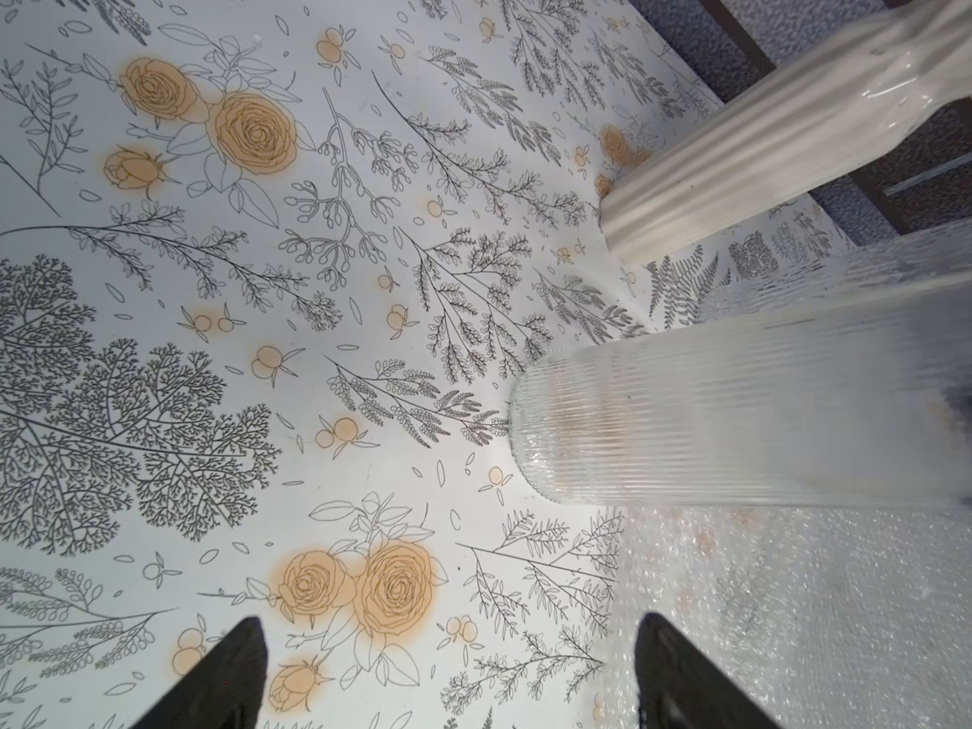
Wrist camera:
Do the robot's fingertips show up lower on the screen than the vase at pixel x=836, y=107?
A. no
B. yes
B
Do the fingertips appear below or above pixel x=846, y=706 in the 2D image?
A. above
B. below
A
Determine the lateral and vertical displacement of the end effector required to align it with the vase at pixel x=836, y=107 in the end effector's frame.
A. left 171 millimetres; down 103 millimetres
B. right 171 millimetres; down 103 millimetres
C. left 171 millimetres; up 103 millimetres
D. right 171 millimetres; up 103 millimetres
D
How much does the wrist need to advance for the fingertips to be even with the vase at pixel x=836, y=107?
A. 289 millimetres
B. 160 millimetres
B
